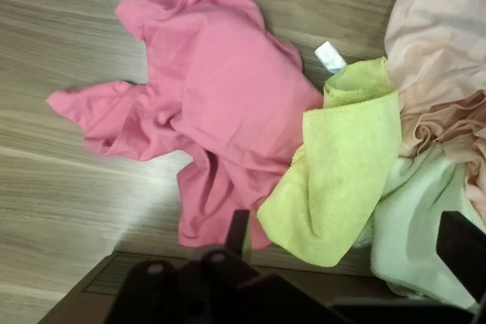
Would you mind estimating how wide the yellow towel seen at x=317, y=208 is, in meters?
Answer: 0.084
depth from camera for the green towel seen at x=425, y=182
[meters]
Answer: 0.333
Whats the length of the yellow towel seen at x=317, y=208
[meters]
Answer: 0.212
